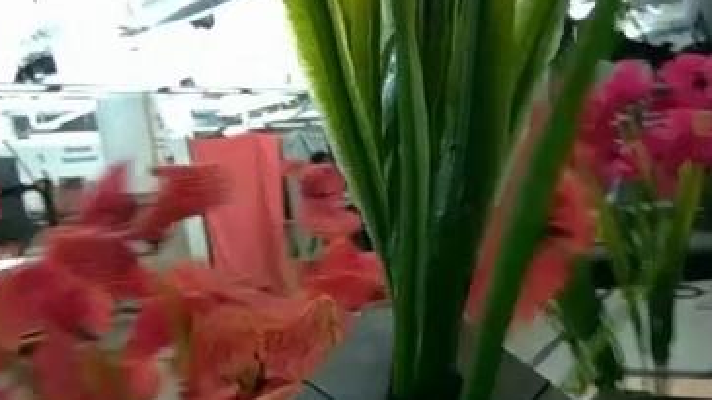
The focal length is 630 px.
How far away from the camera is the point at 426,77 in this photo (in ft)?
0.280

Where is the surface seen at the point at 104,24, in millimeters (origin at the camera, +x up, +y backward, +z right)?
(1205, -4352, -1730)

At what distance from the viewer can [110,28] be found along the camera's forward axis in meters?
4.352

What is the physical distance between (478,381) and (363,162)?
0.111 ft

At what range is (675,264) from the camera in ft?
1.249

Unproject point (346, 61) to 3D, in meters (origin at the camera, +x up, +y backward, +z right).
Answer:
(0.019, -0.089, -0.001)

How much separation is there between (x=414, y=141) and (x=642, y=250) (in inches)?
13.78

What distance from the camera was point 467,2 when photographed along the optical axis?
0.083m

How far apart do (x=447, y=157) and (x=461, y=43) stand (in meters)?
0.015

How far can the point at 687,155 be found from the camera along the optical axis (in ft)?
1.155

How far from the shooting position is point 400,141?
3.43 inches

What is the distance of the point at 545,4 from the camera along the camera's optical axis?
82 millimetres

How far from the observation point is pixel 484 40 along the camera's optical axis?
3.25 inches

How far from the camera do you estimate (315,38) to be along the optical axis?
3.50 inches

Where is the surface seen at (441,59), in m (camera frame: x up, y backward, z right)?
(0.019, -0.085, 0.011)

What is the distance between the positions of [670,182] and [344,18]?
0.336 m
